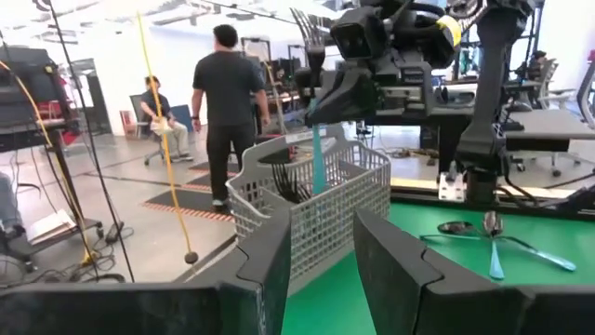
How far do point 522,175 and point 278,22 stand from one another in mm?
4461

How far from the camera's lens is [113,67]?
558.1 cm

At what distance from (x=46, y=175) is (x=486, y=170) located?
13.924ft

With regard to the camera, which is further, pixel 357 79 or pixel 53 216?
pixel 53 216

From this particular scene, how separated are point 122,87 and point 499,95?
256.47 inches

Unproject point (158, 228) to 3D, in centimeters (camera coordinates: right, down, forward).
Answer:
(-123.3, 50.6, 261.4)

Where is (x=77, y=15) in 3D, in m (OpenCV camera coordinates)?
(-3.901, -2.717, 5.228)

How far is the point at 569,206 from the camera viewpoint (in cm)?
56.6

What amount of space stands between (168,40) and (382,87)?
6.216 m

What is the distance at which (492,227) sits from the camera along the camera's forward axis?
1.707 feet

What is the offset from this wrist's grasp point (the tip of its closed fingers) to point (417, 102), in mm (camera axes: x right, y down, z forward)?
(117, -92, 214)

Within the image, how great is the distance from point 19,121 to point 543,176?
440.0 cm

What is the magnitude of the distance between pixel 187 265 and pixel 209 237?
0.341 meters

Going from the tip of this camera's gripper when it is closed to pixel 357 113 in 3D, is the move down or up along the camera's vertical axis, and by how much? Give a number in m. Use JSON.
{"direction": "up", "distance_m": 0.085}

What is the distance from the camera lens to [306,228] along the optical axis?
0.429m

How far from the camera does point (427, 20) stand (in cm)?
38.8

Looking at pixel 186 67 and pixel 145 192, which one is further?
pixel 186 67

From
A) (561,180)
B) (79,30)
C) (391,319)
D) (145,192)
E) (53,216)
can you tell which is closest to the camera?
(391,319)

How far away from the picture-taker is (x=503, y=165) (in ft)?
1.954

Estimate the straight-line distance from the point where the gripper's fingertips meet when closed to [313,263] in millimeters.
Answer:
367

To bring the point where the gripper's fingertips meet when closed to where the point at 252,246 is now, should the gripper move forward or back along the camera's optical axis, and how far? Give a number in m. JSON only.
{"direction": "back", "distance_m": 0.036}

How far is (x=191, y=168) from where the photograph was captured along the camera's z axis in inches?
166.79

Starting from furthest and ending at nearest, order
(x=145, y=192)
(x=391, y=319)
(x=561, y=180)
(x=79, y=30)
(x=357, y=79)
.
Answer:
(x=79, y=30) → (x=145, y=192) → (x=561, y=180) → (x=357, y=79) → (x=391, y=319)

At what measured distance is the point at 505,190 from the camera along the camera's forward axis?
0.635 m

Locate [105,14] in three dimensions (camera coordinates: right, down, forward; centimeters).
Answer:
(-344.5, -276.0, 527.7)

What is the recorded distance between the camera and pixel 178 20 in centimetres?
533.3

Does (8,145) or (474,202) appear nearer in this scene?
(474,202)
